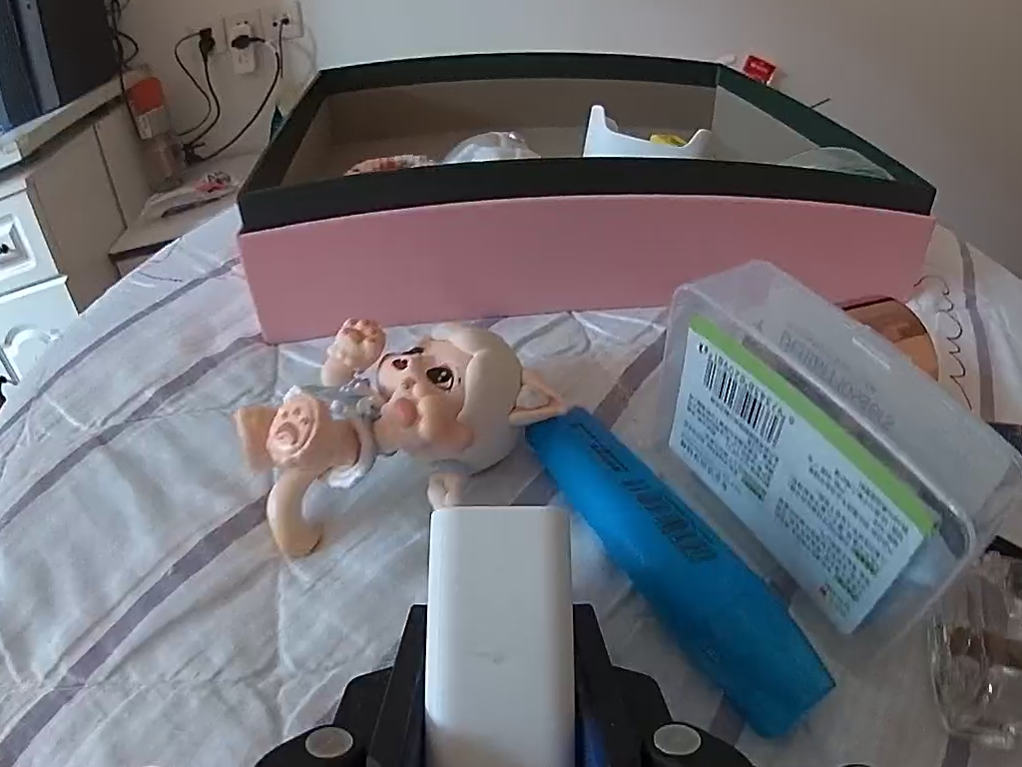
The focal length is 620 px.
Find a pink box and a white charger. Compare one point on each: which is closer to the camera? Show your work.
Pink box: at (590, 269), depth ~ 20.9 cm
White charger: at (500, 658), depth ~ 9.0 cm
Compare the depths: 9.0 < 20.9
Closer: white charger
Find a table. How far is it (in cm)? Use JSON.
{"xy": [131, 608], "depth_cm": 13.4}
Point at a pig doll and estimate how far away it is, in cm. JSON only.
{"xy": [410, 418], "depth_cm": 13.6}
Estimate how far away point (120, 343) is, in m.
0.214
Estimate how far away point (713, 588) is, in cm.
12.2
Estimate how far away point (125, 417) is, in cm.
18.3
